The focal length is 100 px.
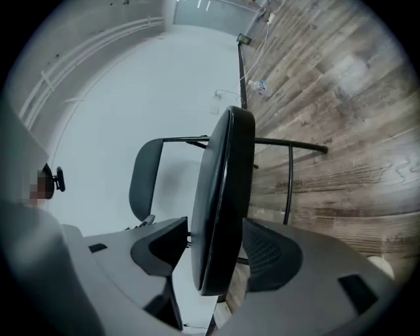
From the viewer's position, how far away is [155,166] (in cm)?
48.4

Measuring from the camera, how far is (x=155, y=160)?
1.600 feet

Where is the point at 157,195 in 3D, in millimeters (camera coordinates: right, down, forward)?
(-372, 184, 629)

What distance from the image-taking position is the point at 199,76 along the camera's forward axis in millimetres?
900

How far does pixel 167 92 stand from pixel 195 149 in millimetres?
677

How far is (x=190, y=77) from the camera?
87.0cm

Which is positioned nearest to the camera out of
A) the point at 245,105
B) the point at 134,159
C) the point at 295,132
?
the point at 295,132

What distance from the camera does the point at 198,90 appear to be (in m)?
0.848

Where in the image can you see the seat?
(223, 197)

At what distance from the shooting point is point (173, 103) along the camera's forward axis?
0.771 m

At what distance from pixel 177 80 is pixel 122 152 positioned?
2.943ft

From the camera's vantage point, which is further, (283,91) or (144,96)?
(144,96)

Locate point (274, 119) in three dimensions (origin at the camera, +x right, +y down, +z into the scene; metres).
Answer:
(0.443, -0.348, 0.595)

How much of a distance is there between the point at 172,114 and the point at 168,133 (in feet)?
0.619

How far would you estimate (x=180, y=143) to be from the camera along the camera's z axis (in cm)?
72.7

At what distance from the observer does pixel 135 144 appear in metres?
0.649

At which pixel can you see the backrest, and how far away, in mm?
[144, 177], 481 mm

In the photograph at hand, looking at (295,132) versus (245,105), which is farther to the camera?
(245,105)

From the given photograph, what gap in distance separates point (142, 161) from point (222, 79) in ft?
4.047
